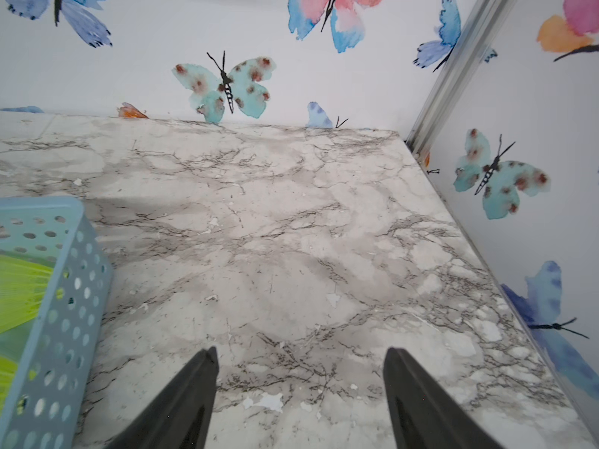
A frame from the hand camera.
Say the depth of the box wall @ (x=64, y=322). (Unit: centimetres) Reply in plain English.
About 16.6cm from the camera.
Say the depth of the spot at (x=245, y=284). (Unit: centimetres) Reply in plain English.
About 26.5cm from the camera.
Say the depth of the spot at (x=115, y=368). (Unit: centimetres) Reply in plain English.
About 20.4cm from the camera.
